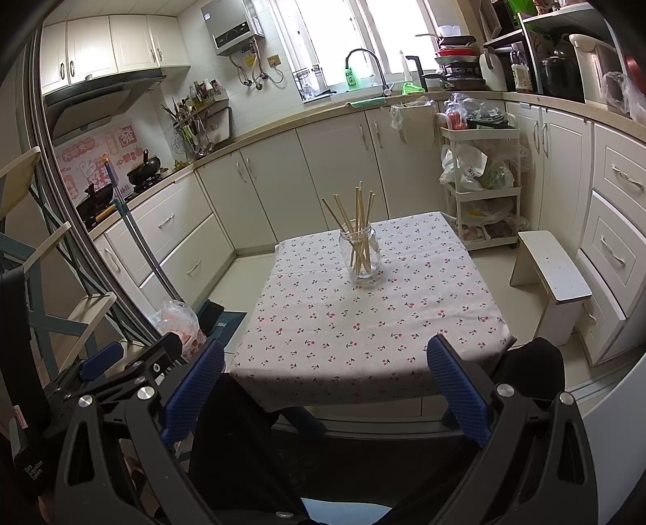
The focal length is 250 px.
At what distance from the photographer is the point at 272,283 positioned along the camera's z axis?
649mm

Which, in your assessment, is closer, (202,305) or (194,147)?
(202,305)

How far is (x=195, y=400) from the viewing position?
7.9 cm

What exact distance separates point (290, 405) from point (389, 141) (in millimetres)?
1191

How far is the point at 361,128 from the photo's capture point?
1121 millimetres

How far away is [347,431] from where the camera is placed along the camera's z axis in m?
0.646

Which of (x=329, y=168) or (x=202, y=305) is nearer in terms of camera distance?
(x=202, y=305)

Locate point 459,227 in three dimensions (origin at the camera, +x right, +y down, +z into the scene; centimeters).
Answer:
(65.7, -17.1, 107.2)

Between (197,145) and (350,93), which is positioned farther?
(197,145)

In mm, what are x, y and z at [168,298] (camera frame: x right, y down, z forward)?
(-856, 191, 1186)

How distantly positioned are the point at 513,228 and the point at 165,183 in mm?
1910

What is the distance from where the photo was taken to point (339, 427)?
664 millimetres

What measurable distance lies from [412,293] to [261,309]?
0.341 m

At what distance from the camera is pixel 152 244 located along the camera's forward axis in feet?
3.651

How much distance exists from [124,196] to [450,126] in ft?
6.648

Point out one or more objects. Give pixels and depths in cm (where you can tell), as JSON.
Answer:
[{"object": "wheeled cart", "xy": [481, 181], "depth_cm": 90.9}, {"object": "small white stool", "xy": [556, 282]}]

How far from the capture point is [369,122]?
109.2cm

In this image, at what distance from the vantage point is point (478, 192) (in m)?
0.925
